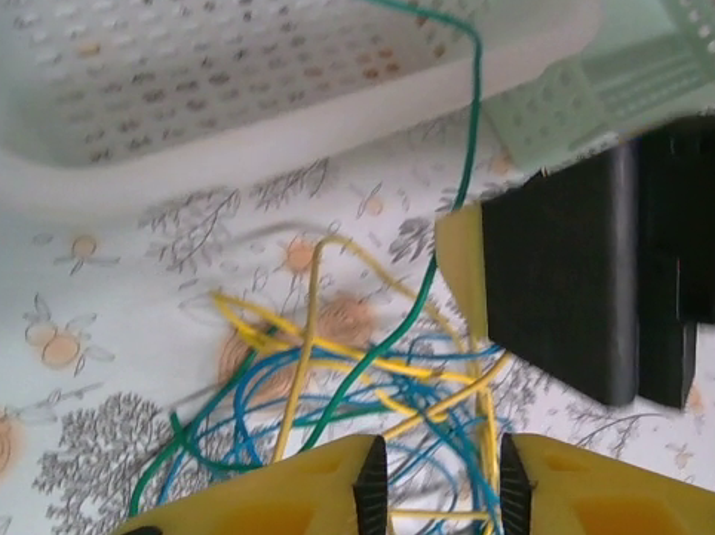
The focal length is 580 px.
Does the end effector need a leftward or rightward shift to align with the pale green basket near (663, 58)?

right

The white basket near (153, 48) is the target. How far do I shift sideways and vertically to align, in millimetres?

left 133, up 39

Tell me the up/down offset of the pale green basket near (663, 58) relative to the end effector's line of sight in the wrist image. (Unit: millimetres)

up 8

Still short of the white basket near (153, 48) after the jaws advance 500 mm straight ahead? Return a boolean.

false

